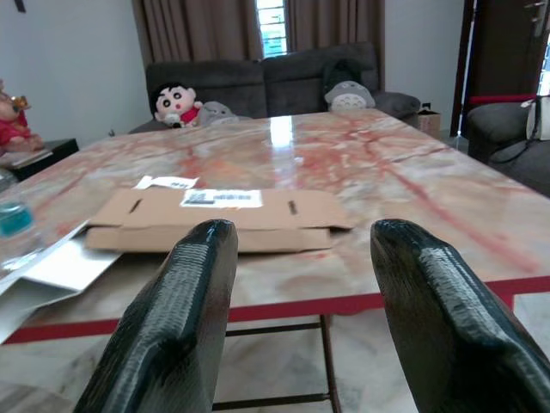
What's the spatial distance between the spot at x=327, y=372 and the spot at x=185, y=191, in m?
It's about 0.582m.
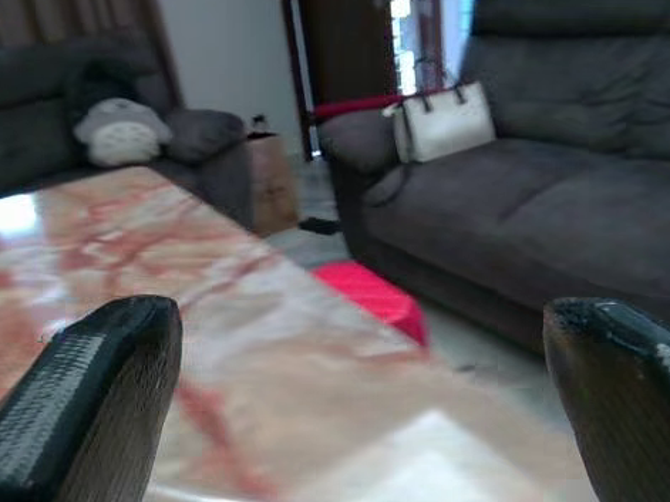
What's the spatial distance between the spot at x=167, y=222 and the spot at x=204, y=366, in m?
It's about 0.315m.
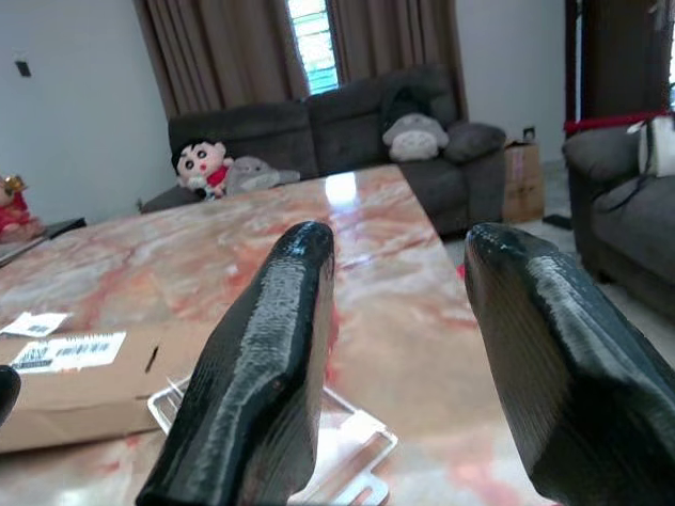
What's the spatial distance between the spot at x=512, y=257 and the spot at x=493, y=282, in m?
It's about 0.008m.
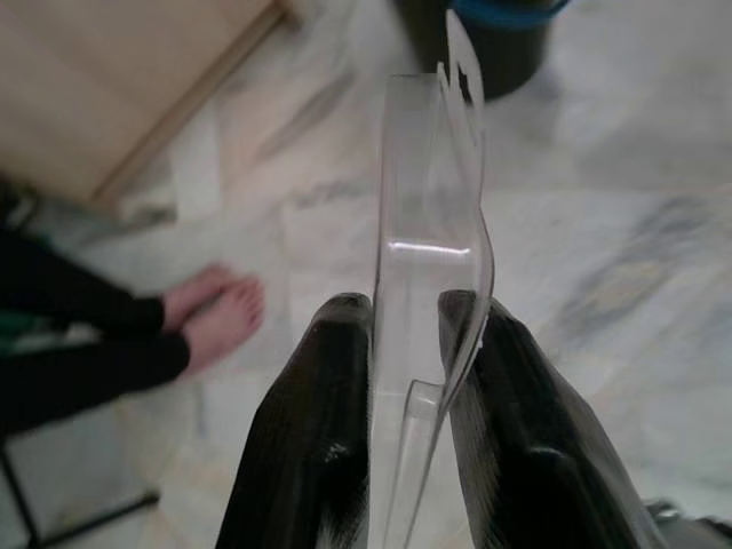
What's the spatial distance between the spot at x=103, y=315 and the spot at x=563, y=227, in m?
It's about 0.749m.
